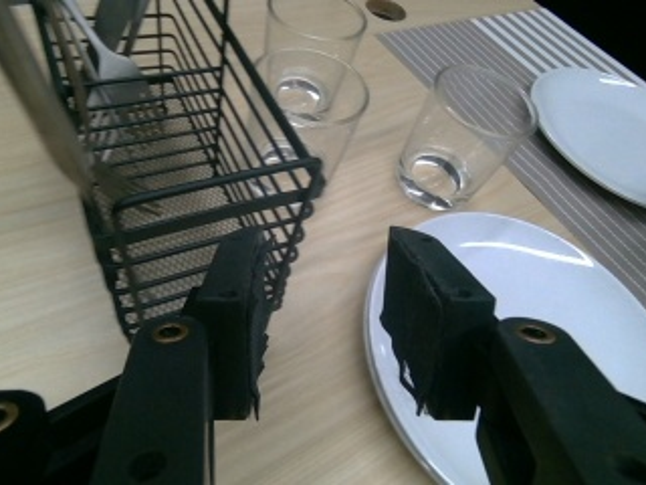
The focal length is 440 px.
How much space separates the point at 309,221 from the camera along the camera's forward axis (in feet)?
1.03

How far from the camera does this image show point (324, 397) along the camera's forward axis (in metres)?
0.25

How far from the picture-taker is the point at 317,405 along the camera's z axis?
0.24 metres

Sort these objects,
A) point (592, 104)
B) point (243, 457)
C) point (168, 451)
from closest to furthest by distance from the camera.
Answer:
point (168, 451)
point (243, 457)
point (592, 104)

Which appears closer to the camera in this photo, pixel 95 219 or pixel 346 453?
pixel 95 219

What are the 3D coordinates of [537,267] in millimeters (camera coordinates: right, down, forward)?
(155, 18, 328)

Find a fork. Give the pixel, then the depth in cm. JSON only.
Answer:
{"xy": [105, 61], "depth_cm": 22.8}

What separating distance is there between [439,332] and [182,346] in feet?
0.14

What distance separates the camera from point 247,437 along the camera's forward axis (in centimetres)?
22.5

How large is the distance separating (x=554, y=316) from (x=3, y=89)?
0.44 meters

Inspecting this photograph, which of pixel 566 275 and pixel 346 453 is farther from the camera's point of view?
pixel 566 275

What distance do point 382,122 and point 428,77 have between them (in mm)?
100

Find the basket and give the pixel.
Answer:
(196, 172)

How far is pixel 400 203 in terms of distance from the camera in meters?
0.35

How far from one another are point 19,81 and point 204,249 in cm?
20.0

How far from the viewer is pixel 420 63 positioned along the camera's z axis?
1.537 ft

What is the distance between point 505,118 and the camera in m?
0.33

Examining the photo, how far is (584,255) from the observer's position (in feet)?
1.07

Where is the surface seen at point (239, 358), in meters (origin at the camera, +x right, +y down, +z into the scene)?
(-0.015, 0.021, 0.077)
